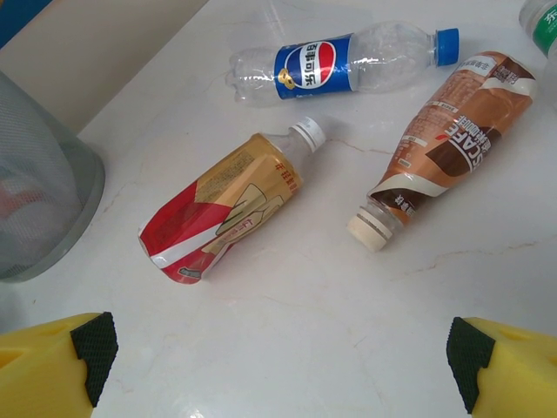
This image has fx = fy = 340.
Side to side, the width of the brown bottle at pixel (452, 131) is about 5.6 cm.
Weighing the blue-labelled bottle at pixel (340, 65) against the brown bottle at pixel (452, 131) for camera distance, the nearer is the brown bottle.
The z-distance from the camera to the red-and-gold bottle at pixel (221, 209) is 27.5 cm.
